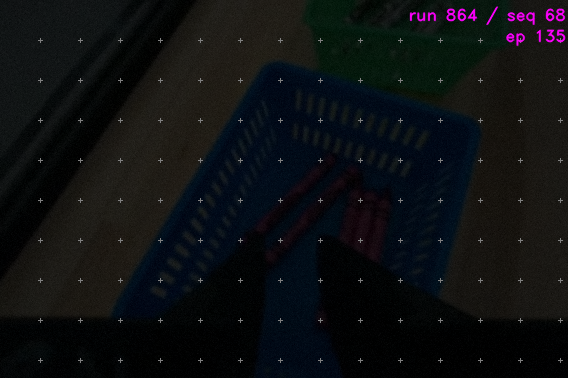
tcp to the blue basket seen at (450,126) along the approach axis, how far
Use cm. 6.7 cm
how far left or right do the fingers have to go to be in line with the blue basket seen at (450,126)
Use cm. 7.8 cm right
